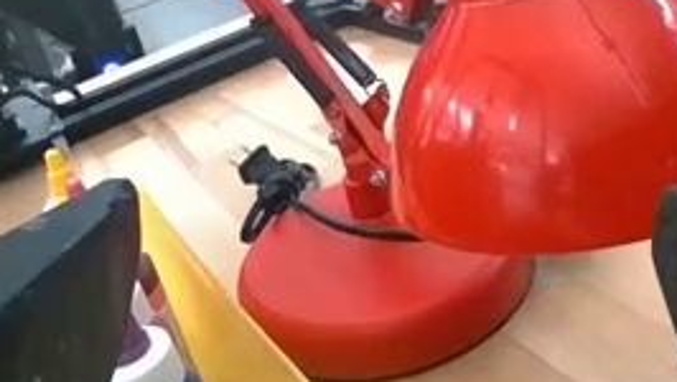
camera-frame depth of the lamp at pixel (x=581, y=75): 22 centimetres
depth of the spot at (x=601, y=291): 39 centimetres
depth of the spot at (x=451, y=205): 23 centimetres
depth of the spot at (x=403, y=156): 26 centimetres
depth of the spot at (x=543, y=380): 35 centimetres
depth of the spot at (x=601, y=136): 21 centimetres
